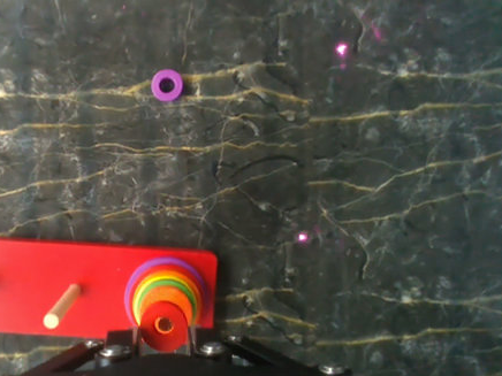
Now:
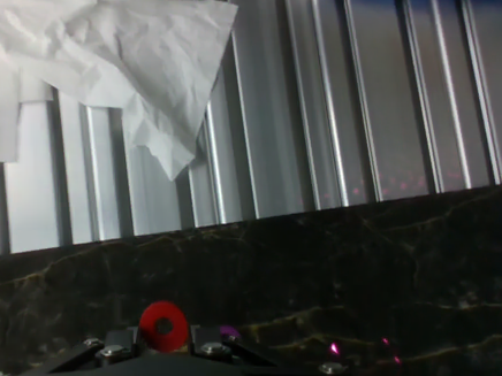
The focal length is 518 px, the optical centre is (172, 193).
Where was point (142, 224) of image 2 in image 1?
out of view
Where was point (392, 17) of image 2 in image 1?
out of view
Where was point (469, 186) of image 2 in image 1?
out of view
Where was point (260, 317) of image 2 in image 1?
[203, 68]
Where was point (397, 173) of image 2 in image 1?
out of view
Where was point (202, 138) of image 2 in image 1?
out of view
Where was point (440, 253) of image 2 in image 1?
[386, 19]
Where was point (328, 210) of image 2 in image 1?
out of view
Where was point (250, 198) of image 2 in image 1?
out of view
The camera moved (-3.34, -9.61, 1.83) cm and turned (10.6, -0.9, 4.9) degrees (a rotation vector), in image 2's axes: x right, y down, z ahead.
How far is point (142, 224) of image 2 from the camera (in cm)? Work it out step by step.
Match in image 1: out of view, so can't triangulate
Depth ≈ 33.1 cm
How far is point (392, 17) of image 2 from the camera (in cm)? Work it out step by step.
Match in image 1: out of view, so can't triangulate
Depth ≈ 34.6 cm
